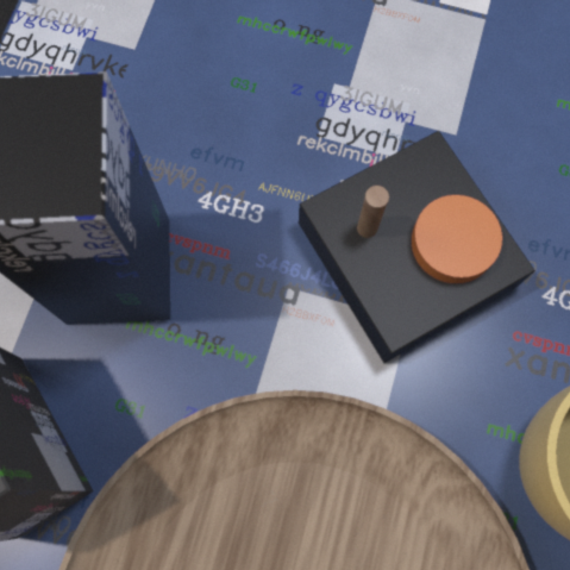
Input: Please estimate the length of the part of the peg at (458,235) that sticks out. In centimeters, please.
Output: ~0.9 cm
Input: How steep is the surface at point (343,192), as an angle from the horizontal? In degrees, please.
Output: ~0 deg
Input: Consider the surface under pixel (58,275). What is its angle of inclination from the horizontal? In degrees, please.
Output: ~90 deg
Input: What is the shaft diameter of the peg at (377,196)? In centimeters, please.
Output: ~0.9 cm
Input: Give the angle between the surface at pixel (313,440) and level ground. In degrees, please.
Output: ~20 deg
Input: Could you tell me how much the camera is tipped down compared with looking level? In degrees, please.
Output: ~74 deg
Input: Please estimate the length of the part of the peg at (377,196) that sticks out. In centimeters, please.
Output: ~3.3 cm
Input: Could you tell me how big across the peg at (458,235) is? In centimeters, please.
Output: ~3.5 cm
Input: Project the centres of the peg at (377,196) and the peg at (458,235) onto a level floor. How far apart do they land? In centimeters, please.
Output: ~3.6 cm
